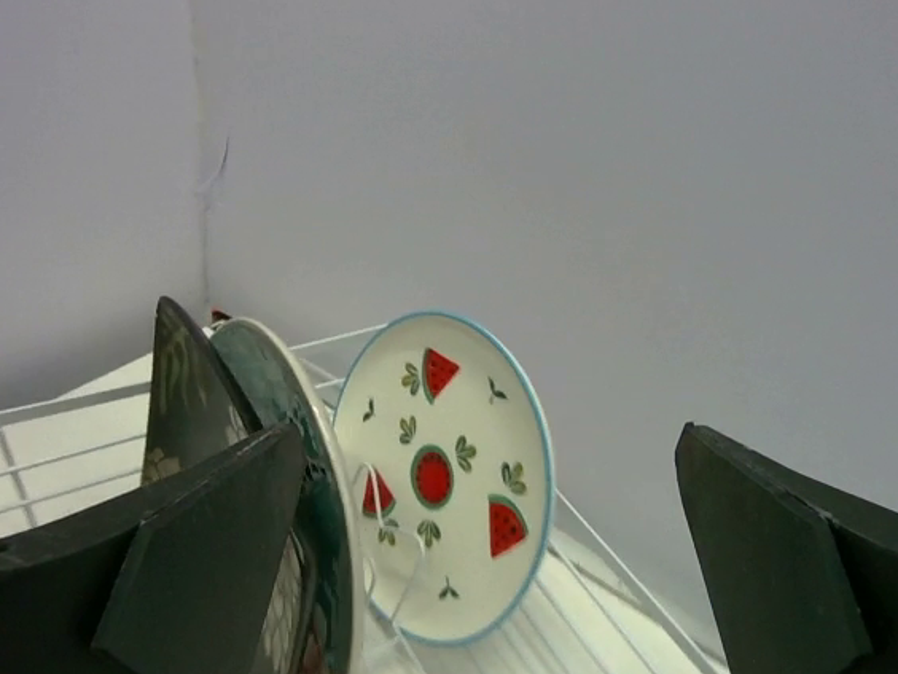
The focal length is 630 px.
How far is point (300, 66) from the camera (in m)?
0.459
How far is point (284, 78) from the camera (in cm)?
47.4
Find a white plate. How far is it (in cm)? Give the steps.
Position in the image: (438, 408)
Opposite edges: (416, 315), (486, 632)
Size in pixels = sqrt((486 - 416)**2 + (632 - 315)**2) = 325 px
Physical size ~ 19.6 cm
Distance from the camera = focal length * physical size / size in pixels = 630 * 19.6 / 325 = 38.0 cm
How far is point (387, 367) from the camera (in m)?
0.439
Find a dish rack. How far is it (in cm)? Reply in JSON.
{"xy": [591, 660], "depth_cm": 43.1}
